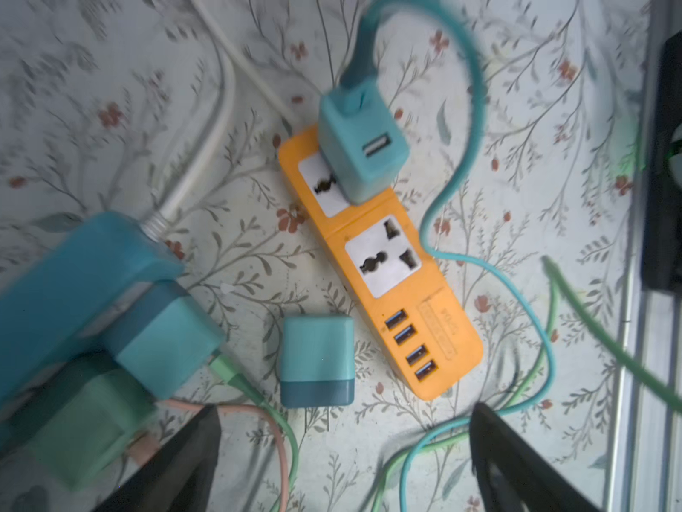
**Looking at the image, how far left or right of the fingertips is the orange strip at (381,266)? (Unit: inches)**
Should be 0.9 inches to the right.

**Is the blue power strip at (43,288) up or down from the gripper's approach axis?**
Go up.

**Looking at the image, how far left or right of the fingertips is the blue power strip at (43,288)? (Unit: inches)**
Should be 5.0 inches to the left.

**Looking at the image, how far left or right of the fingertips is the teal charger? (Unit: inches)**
Should be 0.3 inches to the right.

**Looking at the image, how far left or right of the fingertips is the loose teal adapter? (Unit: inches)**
Should be 0.6 inches to the left.

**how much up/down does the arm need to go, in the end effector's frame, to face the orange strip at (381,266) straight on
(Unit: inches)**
0.4 inches up.

